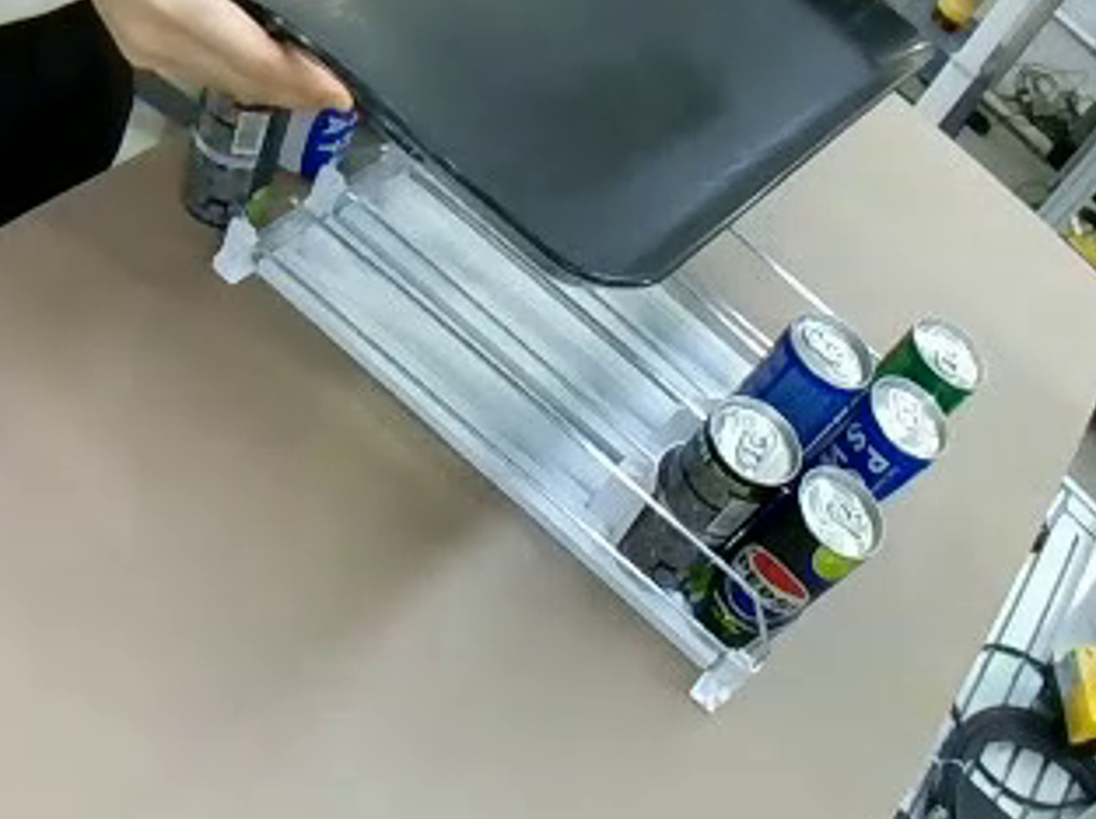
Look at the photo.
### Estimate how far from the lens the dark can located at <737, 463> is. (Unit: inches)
Its depth is about 23.7 in.

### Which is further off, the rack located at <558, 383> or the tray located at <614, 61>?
The rack lies farther out.

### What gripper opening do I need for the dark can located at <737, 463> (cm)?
Around 5.0 cm, I'd say.

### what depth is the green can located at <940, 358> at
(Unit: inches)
About 26.6 in.

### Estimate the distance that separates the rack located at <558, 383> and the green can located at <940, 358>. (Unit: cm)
About 22.4 cm apart.

